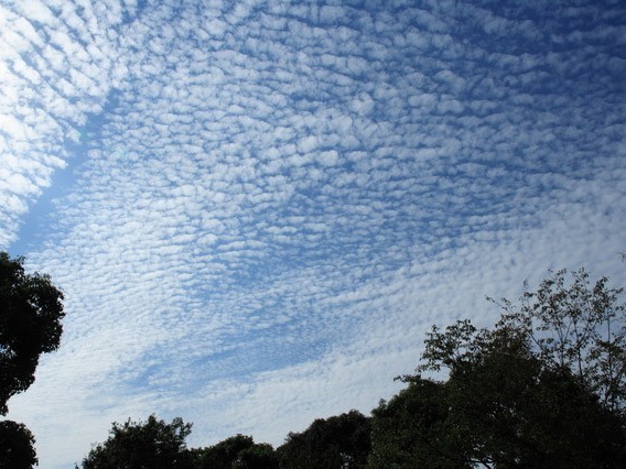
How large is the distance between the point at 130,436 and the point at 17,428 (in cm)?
1837

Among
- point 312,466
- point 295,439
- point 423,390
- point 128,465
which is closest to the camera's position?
point 423,390

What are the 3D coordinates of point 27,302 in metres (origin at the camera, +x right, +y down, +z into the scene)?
(-12.90, 3.06, 20.74)

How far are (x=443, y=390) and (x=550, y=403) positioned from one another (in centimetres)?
481

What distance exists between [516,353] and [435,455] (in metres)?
5.91

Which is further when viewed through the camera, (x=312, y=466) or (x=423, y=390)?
(x=312, y=466)

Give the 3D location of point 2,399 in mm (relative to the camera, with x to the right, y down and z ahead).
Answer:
(-13286, 7060, 19689)

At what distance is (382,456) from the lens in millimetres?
23393

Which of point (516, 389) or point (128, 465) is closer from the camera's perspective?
point (516, 389)

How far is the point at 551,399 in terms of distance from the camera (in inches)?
726

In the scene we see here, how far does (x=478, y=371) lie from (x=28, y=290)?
20.6 metres

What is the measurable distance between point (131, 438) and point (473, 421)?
89.3 feet

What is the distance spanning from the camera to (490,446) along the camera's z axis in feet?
62.8

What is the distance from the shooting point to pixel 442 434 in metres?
21.2

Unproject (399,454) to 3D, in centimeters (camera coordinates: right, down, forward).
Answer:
(409, 1040, 2175)

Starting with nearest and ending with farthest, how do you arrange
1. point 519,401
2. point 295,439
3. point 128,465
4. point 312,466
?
1. point 519,401
2. point 128,465
3. point 312,466
4. point 295,439

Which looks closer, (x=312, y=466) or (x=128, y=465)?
(x=128, y=465)

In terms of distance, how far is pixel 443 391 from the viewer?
21.5m

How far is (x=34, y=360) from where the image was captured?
68.0 ft

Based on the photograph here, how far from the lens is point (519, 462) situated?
745 inches

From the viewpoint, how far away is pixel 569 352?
69.9ft

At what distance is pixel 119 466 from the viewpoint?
3495 cm

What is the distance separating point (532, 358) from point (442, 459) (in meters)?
6.12
